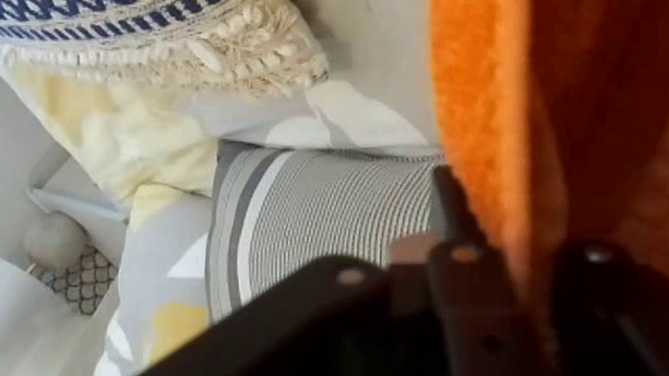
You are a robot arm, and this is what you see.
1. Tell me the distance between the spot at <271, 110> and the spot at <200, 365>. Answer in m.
0.817m.
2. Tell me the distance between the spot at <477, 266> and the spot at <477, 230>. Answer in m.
0.019m.
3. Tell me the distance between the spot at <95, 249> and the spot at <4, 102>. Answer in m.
0.397m.
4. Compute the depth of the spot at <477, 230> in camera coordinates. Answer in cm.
14.2cm.
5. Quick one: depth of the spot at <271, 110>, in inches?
35.8in.
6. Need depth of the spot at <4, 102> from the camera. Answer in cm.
166.0cm.
